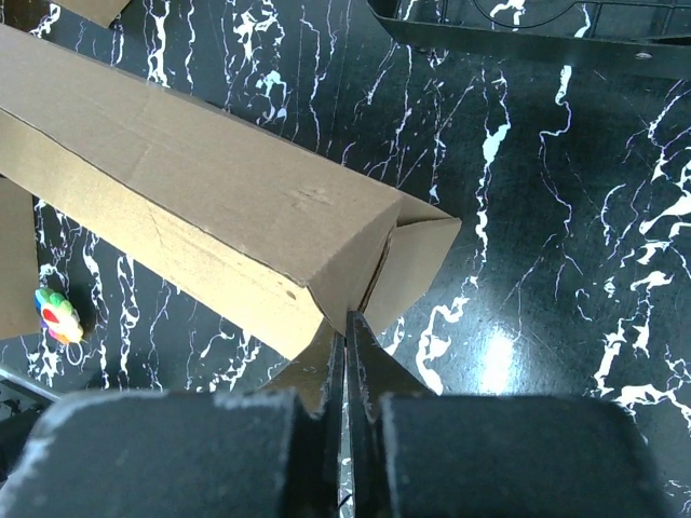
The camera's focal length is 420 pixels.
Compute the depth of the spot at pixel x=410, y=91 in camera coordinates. ~31.3 centimetres
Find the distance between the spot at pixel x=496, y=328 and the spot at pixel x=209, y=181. ~23.5 centimetres
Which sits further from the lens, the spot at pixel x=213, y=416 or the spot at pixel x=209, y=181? The spot at pixel x=209, y=181
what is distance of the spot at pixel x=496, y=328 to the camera ~31.0 centimetres
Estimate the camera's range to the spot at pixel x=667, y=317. ~26.8 centimetres
